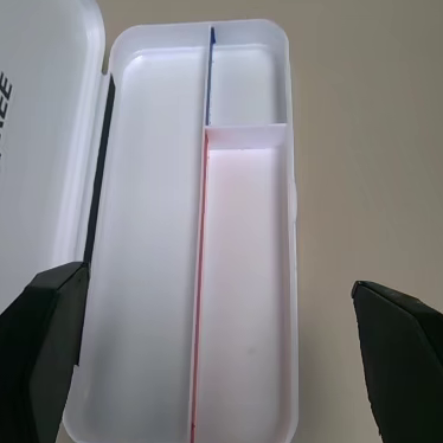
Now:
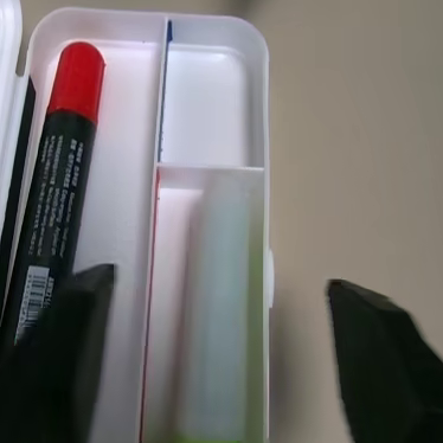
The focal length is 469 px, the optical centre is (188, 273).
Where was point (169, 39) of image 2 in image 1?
[213, 41]
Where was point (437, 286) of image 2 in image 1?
[437, 208]
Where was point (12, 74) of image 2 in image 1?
[99, 72]
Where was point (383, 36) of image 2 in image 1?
[387, 21]
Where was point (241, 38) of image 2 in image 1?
[268, 34]
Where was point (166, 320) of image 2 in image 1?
[215, 240]
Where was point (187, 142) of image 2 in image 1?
[229, 114]
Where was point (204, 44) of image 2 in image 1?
[240, 42]
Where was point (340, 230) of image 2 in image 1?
[353, 170]
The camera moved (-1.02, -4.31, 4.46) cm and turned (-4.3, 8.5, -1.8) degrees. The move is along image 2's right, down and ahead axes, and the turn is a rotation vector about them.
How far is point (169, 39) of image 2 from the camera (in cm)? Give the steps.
Match in image 1: (213, 41)
Lens distortion: small
With the camera's turn undone = (213, 41) rotated by (4.3, -8.5, 1.8) degrees = (151, -5)
Disparity in y = -5 - 39 = -44 px
Pixels from centre = -5 - 273 = -278 px
Depth = (focal length × move down - pixels from centre × move ahead) / disparity = (469 × (-4.31) - (-278) × 4.46) / (-44) = (-2021.39 - (-1239.88)) / (-44) = -781.51 / (-44) = 17.8 cm
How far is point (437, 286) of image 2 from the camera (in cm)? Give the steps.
Match in image 1: (437, 208)
Lens distortion: small
With the camera's turn undone = (437, 208) rotated by (4.3, -8.5, 1.8) degrees = (358, 183)
Disparity in y = 183 - 286 = -103 px
Pixels from centre = 183 - 273 = -90 px
Depth = (focal length × move down - pixels from centre × move ahead) / disparity = (469 × (-4.31) - (-90) × 4.46) / (-103) = (-2021.39 - (-401.4)) / (-103) = -1619.99 / (-103) = 15.7 cm
